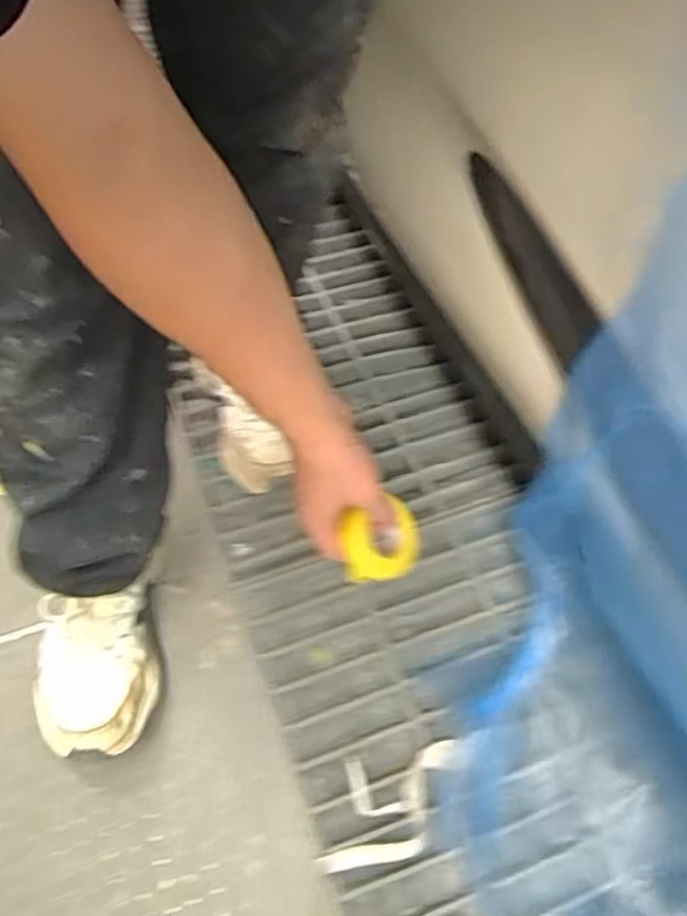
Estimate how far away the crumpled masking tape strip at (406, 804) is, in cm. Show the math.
Opposite edges: (452, 740), (326, 874)
Real size ≈ 17.9 cm
Size in the image = √((452 - 326)² + (874 - 740)²) = 184 px
Focal length ≈ 710 px
Distance = focal length · real size / size in the image = 710 · 17.9 / 184 = 69.1 cm
